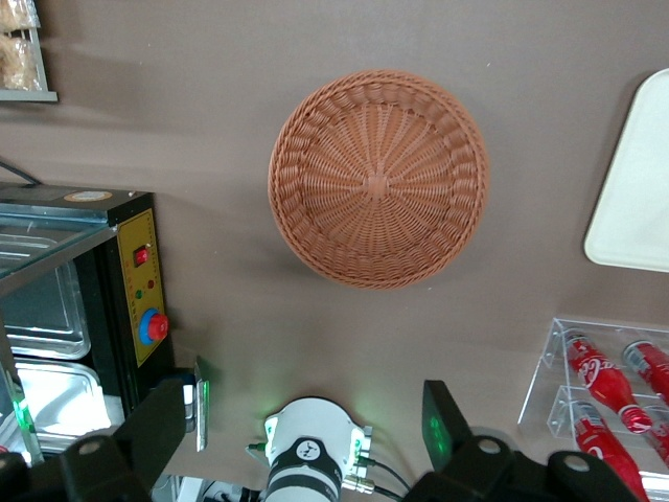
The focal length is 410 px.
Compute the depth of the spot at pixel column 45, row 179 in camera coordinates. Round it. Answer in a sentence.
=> In this image, the depth of the spot at pixel column 45, row 179 is roughly 25 inches.
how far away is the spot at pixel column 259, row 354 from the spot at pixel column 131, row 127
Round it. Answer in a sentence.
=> The direct distance between the spot at pixel column 131, row 127 and the spot at pixel column 259, row 354 works out to 17 inches.
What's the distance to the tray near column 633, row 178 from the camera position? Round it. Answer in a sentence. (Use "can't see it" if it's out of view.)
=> Looking through the camera, the tray near column 633, row 178 is about 22 inches away.
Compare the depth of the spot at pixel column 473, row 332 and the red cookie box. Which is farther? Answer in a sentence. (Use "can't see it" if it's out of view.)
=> can't see it
